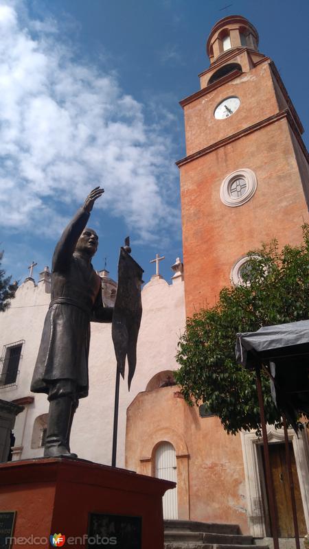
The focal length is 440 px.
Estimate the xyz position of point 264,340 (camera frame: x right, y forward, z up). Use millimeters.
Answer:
(1128, 4527, -682)

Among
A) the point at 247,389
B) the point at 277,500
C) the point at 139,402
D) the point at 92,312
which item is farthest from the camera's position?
the point at 139,402

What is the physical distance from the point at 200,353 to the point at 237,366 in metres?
0.96

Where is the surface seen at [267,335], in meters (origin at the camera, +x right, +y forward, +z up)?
(1.17, 4.56, -0.64)

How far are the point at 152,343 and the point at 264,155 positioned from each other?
777 cm

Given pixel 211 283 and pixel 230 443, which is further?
pixel 211 283

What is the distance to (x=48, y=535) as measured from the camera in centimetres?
272

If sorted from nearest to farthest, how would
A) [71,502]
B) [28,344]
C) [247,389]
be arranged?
[71,502] < [247,389] < [28,344]

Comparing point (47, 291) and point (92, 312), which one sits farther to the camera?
point (47, 291)

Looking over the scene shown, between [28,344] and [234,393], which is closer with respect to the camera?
[234,393]

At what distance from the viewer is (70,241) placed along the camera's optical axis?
4082mm

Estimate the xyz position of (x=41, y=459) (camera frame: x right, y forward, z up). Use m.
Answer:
(-0.77, 3.00, -1.26)

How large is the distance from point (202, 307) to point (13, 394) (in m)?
10.5

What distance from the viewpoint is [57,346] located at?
3.80 metres

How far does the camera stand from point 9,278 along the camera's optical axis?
1174 cm

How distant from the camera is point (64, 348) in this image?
377 centimetres

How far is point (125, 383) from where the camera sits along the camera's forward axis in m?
16.4

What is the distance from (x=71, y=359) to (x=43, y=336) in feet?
1.46

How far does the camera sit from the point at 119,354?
407 cm

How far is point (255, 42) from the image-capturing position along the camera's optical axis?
69.9ft

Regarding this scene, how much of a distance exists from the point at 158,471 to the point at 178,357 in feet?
14.1

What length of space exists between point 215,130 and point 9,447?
41.4 feet

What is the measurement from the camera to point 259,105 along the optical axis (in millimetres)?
15562
